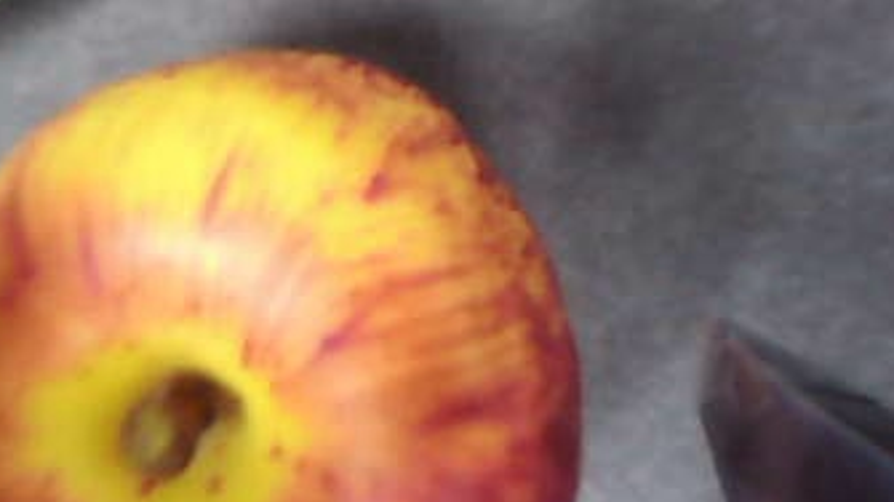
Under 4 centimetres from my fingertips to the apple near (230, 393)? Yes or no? yes
